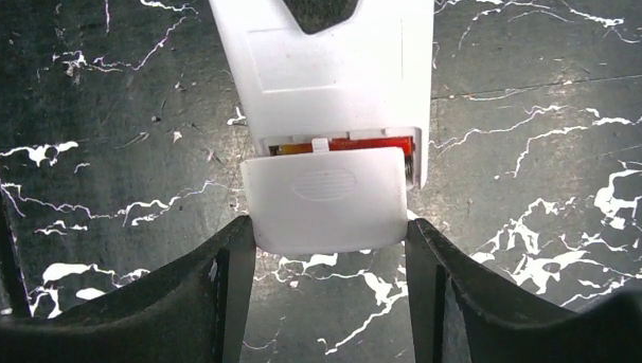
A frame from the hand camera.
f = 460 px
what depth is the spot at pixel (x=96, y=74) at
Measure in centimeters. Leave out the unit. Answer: 23.8
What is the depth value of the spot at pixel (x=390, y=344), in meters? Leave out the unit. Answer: 0.249
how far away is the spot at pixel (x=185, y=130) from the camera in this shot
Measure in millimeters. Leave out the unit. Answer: 239
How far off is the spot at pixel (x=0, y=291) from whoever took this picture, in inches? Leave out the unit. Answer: 10.3
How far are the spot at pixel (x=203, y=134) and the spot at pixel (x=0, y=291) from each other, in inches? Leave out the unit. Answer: 5.7
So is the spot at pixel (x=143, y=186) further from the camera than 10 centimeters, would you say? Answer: yes
